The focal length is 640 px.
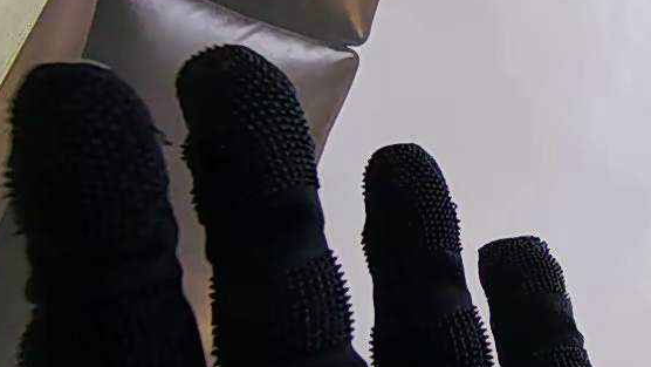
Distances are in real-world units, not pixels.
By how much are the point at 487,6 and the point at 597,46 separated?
4.16 inches

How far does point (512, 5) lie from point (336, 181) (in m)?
0.21

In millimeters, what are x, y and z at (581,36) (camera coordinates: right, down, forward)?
(226, -130, 535)

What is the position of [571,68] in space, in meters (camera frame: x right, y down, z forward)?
(0.215, -0.100, 0.530)

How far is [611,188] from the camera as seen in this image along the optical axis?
1.689ft

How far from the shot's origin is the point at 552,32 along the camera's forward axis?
21.02 inches

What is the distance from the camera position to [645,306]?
0.50m

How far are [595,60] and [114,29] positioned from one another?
0.40 metres

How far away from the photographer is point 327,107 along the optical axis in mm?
521

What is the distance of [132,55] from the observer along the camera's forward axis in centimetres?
51.9

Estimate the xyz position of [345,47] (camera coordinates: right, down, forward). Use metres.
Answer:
(0.019, -0.111, 0.526)

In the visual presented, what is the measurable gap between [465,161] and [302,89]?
0.472 ft

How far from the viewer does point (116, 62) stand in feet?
1.70

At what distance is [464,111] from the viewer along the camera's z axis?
0.52m

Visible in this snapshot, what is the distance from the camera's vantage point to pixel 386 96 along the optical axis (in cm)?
52.4

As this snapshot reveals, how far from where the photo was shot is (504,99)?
1.714 feet
